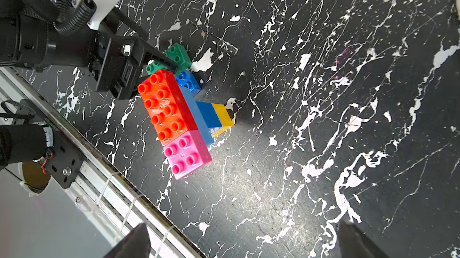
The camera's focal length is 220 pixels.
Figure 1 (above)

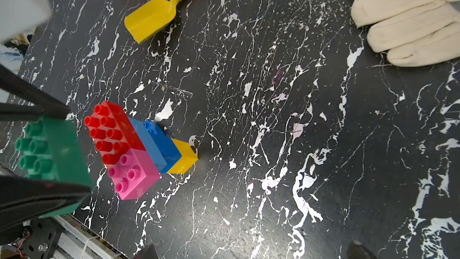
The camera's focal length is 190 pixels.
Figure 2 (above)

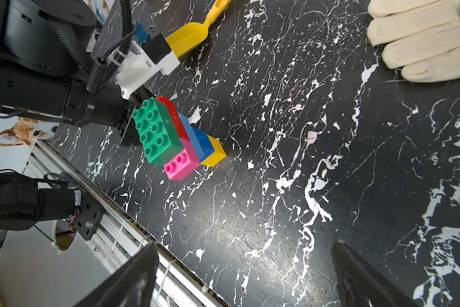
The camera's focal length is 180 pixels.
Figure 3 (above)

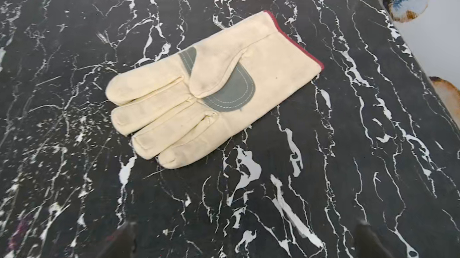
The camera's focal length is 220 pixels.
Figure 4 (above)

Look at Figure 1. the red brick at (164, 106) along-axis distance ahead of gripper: 12.8 centimeters
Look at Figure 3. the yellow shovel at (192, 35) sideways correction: left: 11.3 centimeters
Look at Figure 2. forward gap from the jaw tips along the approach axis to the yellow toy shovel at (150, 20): 32.4 centimeters
